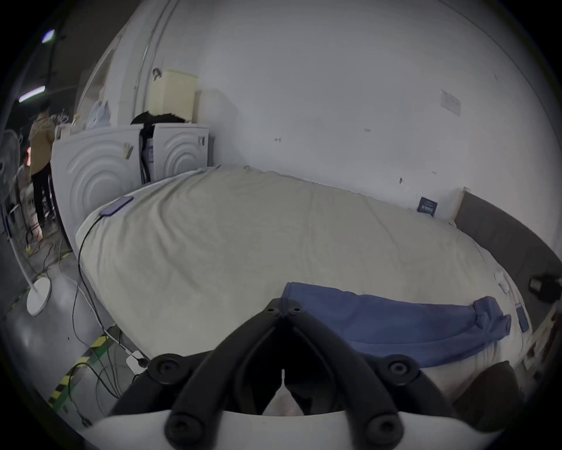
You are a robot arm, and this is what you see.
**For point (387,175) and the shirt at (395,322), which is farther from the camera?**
Point (387,175).

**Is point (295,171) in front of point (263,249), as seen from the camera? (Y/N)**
N.

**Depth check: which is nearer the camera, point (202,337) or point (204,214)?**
Point (202,337).

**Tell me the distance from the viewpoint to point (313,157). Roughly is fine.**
Approx. 45in.

